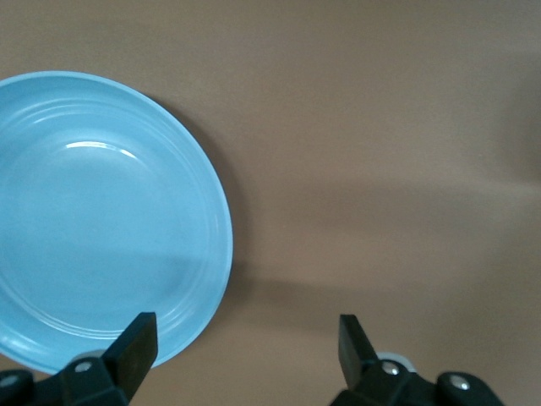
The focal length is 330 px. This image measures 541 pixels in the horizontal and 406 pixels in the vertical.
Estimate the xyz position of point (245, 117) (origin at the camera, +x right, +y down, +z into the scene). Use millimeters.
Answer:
(-18, -56, 212)

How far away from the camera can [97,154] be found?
21.3 cm

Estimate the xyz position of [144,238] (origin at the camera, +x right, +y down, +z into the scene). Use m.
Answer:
(-0.087, 0.024, 0.223)

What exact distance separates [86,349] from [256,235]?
149 mm

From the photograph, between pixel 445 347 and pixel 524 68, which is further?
pixel 445 347

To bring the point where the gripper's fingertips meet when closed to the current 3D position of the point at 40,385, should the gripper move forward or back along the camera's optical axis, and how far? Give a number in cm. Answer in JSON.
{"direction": "back", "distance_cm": 6.0}

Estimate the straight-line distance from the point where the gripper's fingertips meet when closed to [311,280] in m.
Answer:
0.08

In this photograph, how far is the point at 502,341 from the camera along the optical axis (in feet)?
0.77

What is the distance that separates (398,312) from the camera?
0.23m

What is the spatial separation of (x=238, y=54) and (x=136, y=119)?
76mm

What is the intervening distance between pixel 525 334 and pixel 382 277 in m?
0.11

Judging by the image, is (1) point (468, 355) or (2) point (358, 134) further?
(1) point (468, 355)

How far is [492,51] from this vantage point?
0.663 feet

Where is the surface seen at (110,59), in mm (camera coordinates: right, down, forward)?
(-104, -93, 208)

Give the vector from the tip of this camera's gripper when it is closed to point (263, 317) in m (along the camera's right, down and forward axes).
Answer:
(0.004, 0.022, 0.072)

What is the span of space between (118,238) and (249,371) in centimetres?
13.6

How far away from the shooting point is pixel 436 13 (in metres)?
0.20

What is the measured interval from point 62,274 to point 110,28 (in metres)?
0.17

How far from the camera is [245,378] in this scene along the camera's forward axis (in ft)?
0.80

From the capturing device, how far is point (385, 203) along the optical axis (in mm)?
220

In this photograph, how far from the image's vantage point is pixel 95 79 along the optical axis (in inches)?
7.54

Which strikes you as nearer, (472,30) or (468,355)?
(472,30)

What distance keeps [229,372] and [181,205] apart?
0.13 meters

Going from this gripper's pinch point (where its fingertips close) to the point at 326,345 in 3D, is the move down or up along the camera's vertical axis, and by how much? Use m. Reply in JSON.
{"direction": "down", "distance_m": 0.044}

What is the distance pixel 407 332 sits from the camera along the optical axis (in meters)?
0.23
